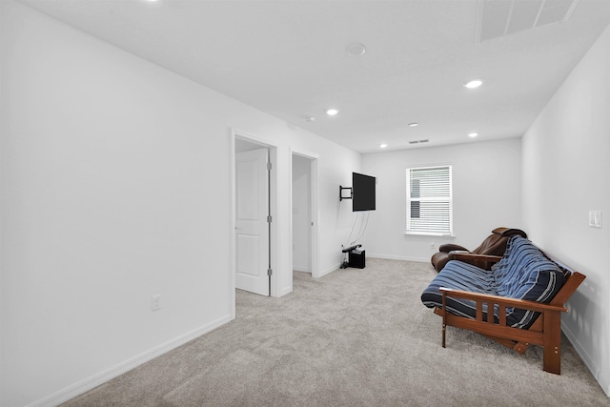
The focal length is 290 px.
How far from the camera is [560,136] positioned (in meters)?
2.80

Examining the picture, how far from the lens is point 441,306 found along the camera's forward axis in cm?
252

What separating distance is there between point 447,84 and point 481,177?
340 centimetres

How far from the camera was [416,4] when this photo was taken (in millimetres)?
1641

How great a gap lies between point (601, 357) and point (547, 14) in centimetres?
224

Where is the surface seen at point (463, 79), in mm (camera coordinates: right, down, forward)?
(1460, -1140, 2658)

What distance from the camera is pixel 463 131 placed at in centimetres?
460

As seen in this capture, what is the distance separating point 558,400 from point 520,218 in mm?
4137

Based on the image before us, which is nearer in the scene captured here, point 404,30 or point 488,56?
point 404,30

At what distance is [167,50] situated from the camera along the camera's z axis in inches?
85.9

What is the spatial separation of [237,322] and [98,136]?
2109mm

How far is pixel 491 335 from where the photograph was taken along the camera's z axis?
2.32 m

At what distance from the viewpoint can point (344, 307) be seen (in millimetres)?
3447

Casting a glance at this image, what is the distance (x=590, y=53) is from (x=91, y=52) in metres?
3.56

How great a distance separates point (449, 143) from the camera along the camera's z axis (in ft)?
18.3

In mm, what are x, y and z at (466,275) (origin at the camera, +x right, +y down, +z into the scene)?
(1793, 804, 3207)

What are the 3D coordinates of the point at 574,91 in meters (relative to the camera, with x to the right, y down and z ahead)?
(2.27, -0.95, 2.44)

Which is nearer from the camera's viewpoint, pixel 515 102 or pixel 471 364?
pixel 471 364

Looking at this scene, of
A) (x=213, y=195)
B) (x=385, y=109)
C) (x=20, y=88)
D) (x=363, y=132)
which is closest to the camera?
(x=20, y=88)

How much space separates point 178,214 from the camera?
8.39ft

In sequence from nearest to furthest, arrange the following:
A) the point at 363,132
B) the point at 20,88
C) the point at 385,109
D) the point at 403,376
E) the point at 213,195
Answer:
the point at 20,88
the point at 403,376
the point at 213,195
the point at 385,109
the point at 363,132

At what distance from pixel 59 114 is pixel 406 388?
288cm

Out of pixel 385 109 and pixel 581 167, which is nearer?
pixel 581 167
